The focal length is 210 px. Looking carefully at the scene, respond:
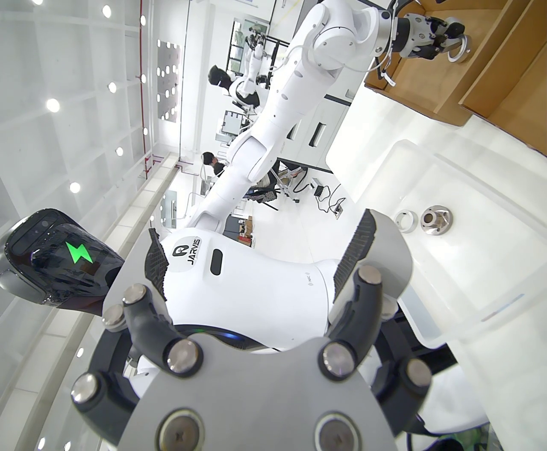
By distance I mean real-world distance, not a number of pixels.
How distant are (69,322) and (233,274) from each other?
15.242ft

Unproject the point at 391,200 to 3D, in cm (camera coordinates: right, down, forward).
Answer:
(31.3, -3.7, 48.6)

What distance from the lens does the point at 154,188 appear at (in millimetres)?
5425

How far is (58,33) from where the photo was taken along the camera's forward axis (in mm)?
2523

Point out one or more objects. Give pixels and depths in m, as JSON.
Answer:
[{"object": "tray", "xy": [469, 273], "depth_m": 0.296}]

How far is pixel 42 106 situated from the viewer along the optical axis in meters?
2.65

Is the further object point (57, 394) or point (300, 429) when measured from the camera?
point (57, 394)

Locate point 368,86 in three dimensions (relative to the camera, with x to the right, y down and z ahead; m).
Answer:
(0.296, -0.362, 0.551)

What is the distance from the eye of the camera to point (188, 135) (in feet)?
18.58

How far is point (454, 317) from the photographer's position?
304mm

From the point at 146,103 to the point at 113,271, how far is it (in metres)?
5.87

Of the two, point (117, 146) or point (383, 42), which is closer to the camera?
point (383, 42)

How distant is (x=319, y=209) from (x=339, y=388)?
2.41 meters

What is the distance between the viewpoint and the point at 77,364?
331.7 cm

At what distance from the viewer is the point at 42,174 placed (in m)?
2.92

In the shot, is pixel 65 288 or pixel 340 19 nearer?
pixel 340 19

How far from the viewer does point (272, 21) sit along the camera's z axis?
13.048 ft

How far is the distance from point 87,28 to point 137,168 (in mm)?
2906
